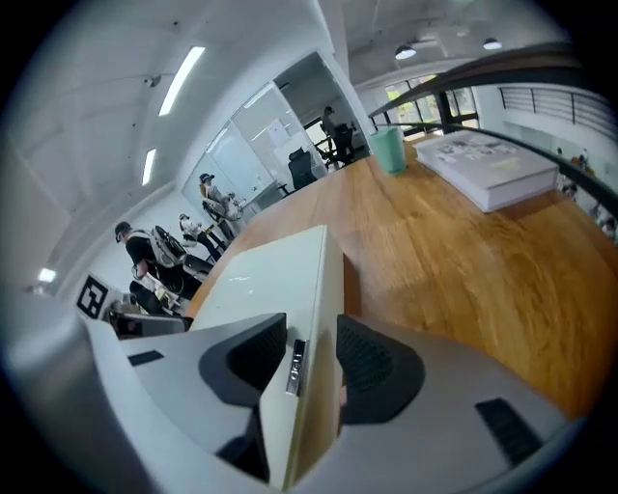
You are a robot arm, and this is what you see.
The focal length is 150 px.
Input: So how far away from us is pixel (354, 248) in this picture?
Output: 0.21 meters.
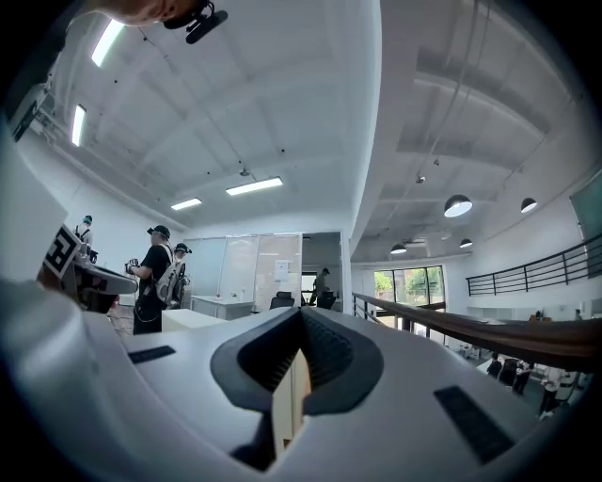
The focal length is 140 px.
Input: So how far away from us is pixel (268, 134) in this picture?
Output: 2.25 meters.
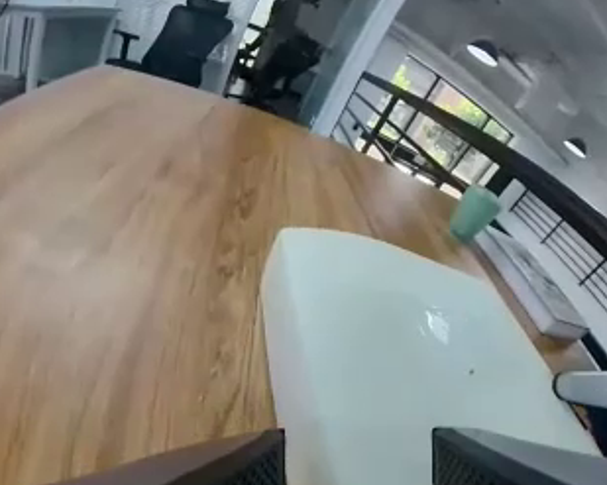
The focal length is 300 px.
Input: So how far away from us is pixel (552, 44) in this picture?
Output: 3.27 meters.
